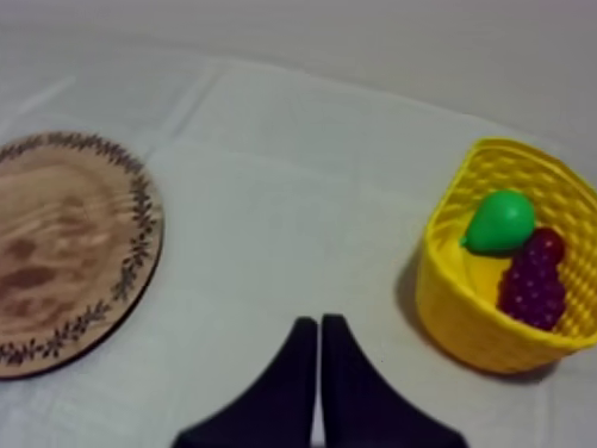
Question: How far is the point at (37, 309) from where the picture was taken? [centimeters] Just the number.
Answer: 36.8

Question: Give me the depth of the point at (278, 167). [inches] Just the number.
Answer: 20.0

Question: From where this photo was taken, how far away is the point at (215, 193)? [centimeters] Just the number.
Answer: 47.5

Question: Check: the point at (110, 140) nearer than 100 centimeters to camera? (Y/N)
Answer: Y

